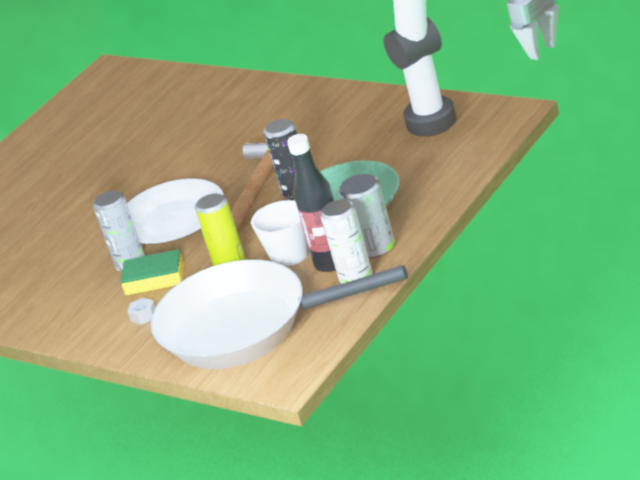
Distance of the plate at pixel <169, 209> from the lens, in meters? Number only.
3.19
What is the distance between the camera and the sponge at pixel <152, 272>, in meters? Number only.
2.99
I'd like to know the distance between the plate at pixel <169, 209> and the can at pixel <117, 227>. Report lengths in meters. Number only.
0.20
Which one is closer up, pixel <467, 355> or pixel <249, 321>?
pixel <249, 321>
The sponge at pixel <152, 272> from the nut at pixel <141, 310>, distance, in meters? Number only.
0.09
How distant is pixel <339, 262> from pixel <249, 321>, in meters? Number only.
0.17
